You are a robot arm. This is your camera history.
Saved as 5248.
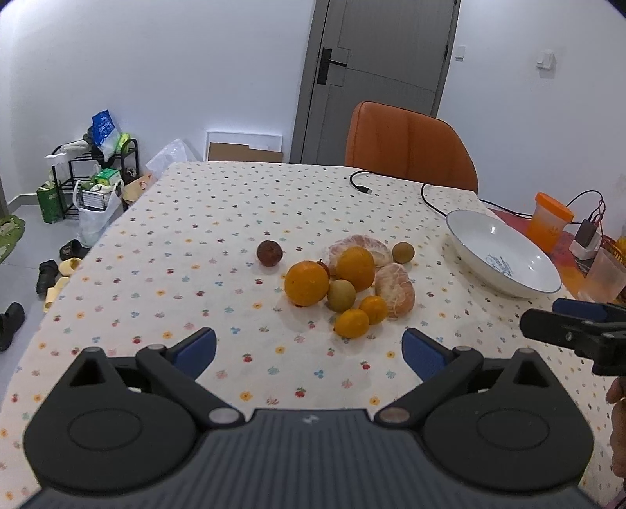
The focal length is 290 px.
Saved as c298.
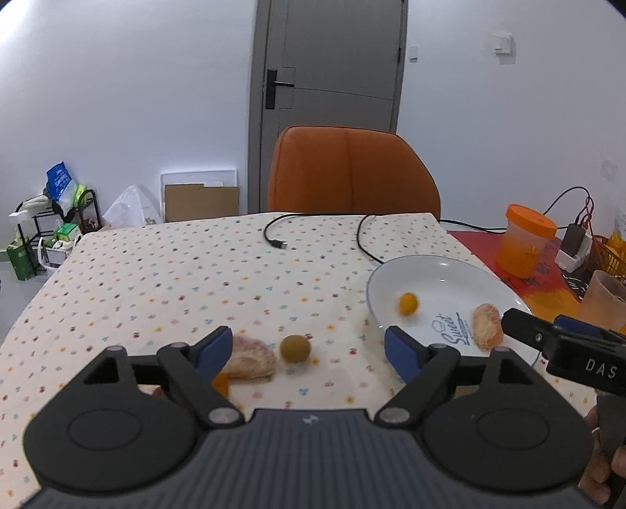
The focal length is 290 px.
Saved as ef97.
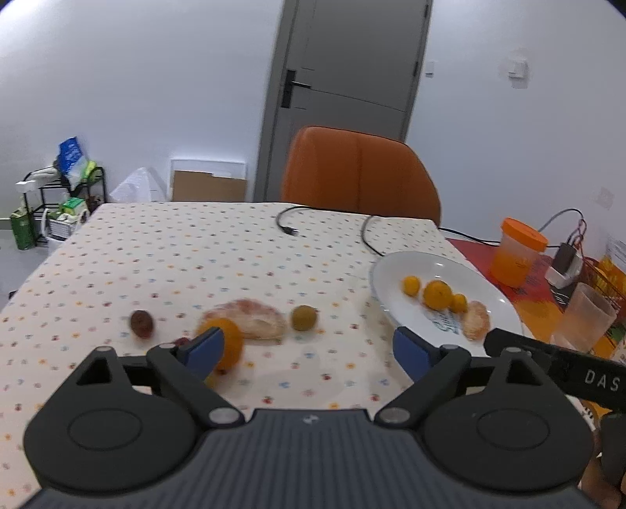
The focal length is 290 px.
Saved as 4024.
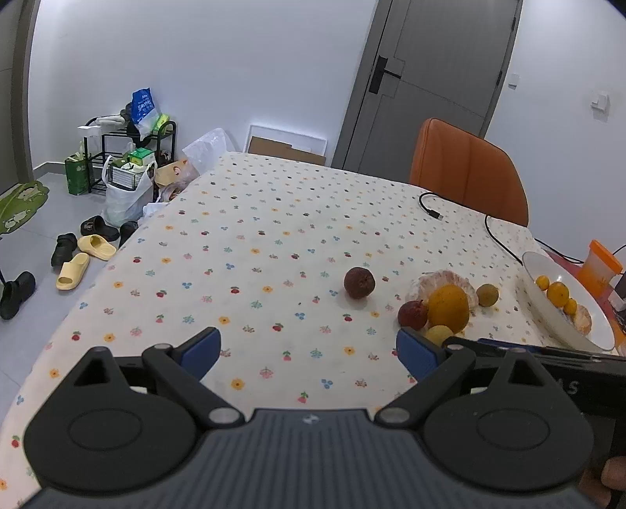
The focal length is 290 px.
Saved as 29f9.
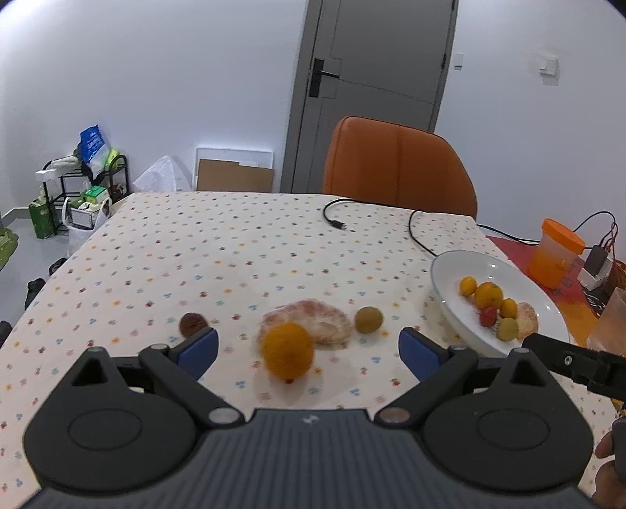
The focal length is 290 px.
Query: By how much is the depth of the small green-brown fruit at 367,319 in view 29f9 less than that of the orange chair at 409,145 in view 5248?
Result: 47.2 cm.
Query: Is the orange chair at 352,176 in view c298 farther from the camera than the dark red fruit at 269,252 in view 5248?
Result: Yep.
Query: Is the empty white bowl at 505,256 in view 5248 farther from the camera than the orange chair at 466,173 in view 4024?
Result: Nope.
